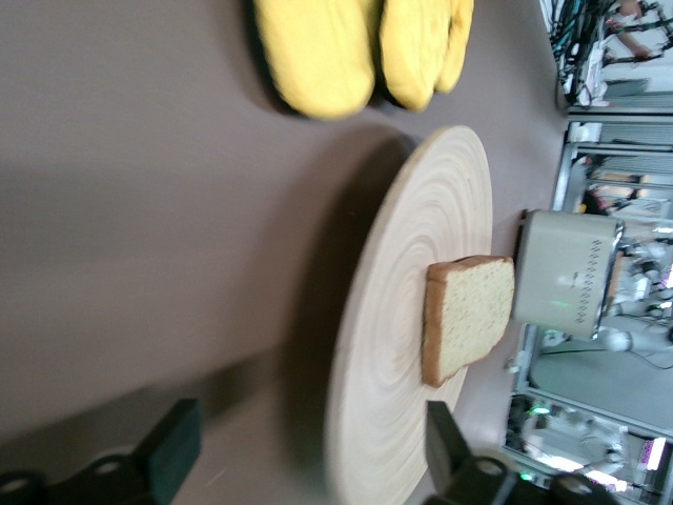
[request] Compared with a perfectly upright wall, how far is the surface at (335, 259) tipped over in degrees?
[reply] 90°.
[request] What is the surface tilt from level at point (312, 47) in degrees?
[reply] 6°.
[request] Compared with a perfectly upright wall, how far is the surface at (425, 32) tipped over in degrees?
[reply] 86°.
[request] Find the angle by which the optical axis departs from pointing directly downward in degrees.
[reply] 59°.
